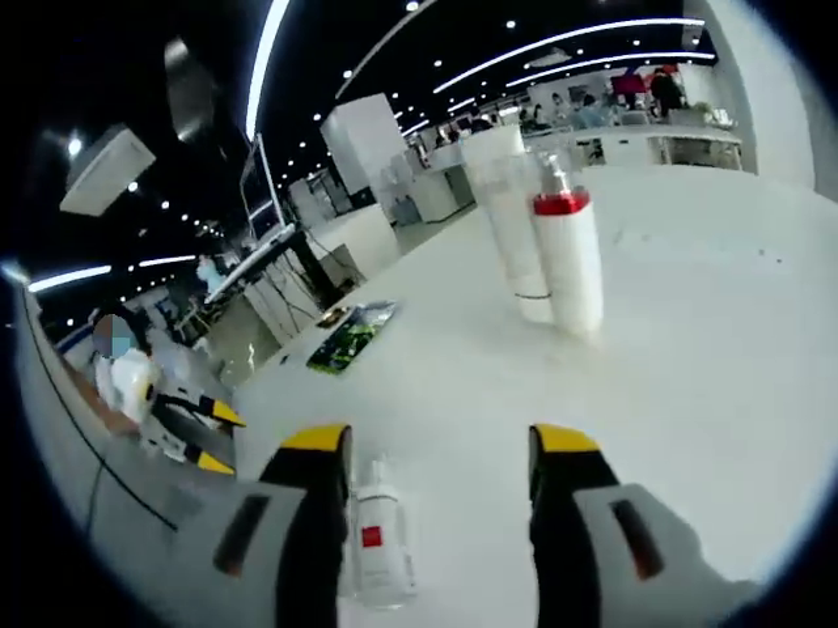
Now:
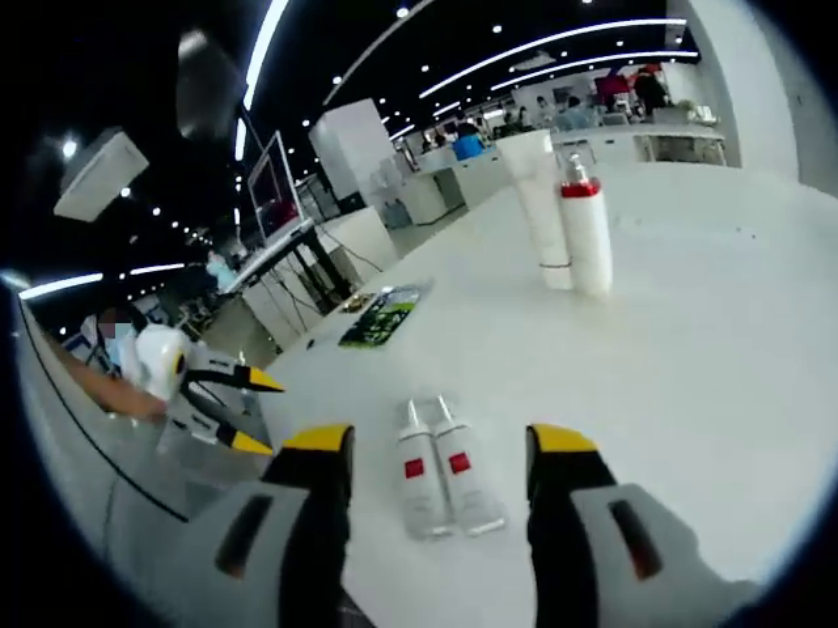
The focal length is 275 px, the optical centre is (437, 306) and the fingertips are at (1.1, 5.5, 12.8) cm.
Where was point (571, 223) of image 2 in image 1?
[549, 246]
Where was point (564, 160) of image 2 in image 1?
[540, 165]
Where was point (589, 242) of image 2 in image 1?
[572, 270]
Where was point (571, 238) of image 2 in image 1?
[550, 265]
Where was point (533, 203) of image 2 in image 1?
[504, 219]
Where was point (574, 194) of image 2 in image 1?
[551, 210]
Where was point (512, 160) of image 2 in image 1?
[479, 165]
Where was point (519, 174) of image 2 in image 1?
[487, 183]
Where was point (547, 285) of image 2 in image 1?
[525, 317]
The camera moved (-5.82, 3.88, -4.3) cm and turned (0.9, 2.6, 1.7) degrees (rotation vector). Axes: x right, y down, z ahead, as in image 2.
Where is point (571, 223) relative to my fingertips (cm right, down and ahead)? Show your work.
Same point in image 1: (549, 246)
Lens distortion: too large to triangulate
Estimated depth ≈ 24.0 cm
Right of the camera ≈ 13.3 cm
Down from the camera ≈ -8.3 cm
Offset = (right, down, depth) - fingertips = (13.3, -8.3, 24.0) - (1.1, 5.5, 12.8) = (12.2, -13.8, 11.2) cm
Between the fingers? no
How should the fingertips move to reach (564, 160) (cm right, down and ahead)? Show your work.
Same point in image 1: (540, 165)
Lens distortion: too large to triangulate
Estimated depth ≈ 21.2 cm
Right of the camera ≈ 12.0 cm
Down from the camera ≈ -13.8 cm
Offset = (right, down, depth) - fingertips = (12.0, -13.8, 21.2) - (1.1, 5.5, 12.8) = (10.9, -19.3, 8.4) cm
Between the fingers? no
